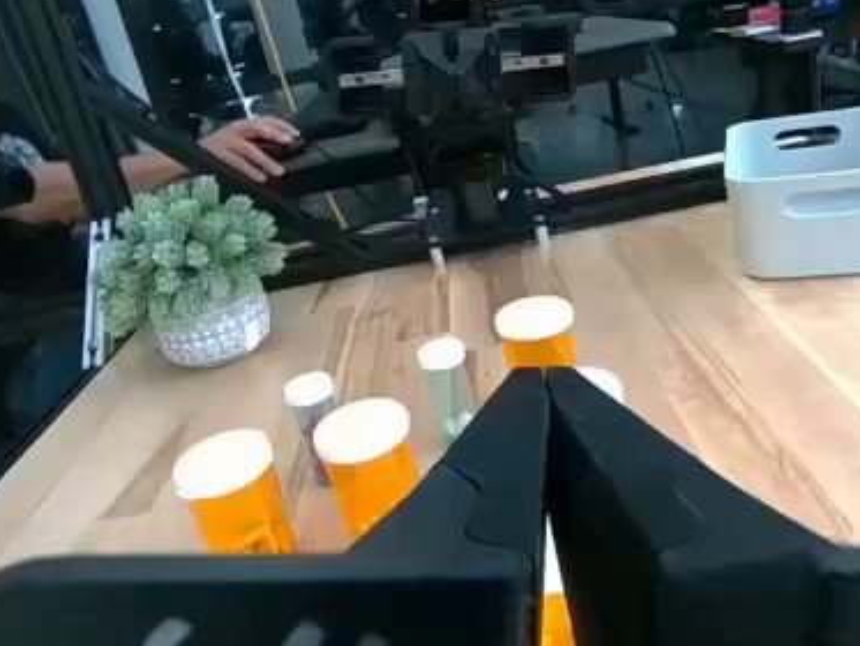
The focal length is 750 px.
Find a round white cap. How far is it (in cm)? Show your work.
Location: (222, 464)
Endpoints: (173, 480), (271, 447)
Apparent size = √((271 − 173)² + (480 − 447)²) = 103 px
Real size ≈ 4.6 cm
Depth = focal length × real size ÷ apparent size = 750 × 4.6 ÷ 103 = 33.5 cm
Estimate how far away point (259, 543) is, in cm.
34.3
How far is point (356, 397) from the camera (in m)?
0.52
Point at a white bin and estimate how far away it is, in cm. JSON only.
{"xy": [826, 201], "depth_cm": 52.7}
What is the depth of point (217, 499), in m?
0.33
